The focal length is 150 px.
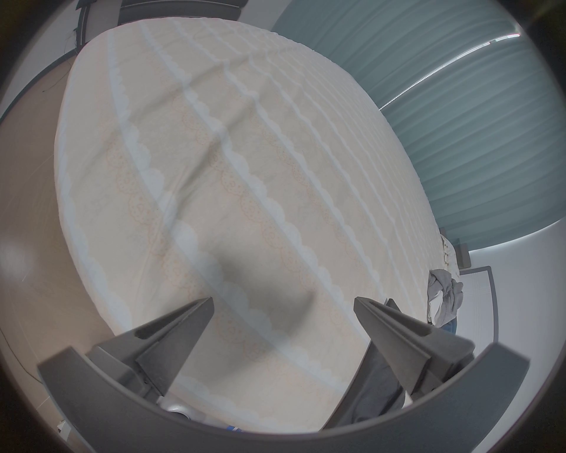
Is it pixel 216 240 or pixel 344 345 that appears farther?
pixel 344 345

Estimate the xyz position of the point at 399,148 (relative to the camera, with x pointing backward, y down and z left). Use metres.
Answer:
(-0.700, -0.461, -0.688)

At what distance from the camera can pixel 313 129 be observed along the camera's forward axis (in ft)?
0.71

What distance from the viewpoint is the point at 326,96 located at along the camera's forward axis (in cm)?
30.2

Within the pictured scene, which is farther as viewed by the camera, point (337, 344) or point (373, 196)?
point (373, 196)

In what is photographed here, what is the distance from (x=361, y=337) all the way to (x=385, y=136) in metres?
0.76

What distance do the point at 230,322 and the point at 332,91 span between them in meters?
0.55

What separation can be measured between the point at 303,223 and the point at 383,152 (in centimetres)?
45.5

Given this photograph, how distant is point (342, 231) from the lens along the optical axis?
0.621ft

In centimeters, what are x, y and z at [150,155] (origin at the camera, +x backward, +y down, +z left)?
(-9.3, -5.8, 10.7)

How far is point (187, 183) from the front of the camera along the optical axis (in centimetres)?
10.6

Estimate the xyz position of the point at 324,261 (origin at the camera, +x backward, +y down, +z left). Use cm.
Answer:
(-16.0, 3.7, -4.5)

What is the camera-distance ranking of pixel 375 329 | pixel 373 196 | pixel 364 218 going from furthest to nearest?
pixel 373 196 → pixel 364 218 → pixel 375 329

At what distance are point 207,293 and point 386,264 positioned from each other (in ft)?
0.90

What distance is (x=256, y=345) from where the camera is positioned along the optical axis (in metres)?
0.10

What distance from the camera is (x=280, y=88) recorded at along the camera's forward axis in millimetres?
205

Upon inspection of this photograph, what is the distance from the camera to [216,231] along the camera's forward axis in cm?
11.1

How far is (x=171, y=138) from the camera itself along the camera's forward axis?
10.5cm

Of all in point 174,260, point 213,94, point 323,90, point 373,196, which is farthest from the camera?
point 323,90

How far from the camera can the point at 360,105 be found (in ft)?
1.56

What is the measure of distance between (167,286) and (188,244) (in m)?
0.03

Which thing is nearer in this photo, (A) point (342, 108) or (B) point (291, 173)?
(B) point (291, 173)

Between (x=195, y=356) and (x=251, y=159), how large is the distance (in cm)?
17.3
